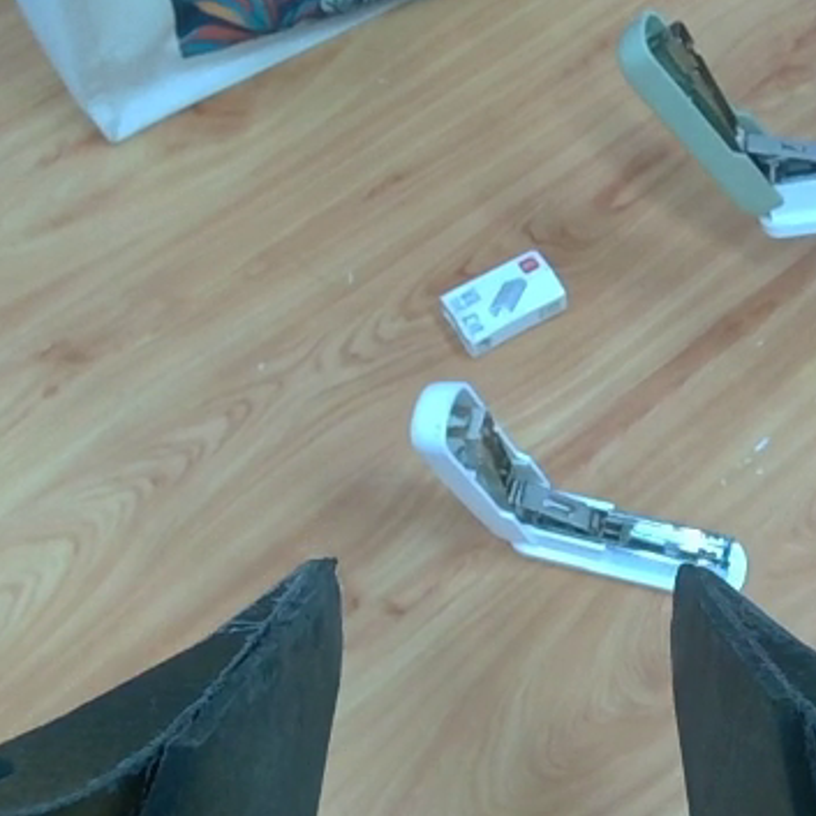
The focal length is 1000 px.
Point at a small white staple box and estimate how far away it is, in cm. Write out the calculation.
Location: (505, 299)
Endpoints: (455, 327), (555, 275)
Size in pixels = sqrt((555 - 455)^2 + (327 - 275)^2) = 113 px
Actual size: about 5.5 cm
Distance from the camera = focal length * actual size / size in pixels = 1000 * 5.5 / 113 = 48.7 cm
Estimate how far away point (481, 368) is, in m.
0.49
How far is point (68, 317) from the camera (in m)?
0.50
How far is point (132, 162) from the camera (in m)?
0.53
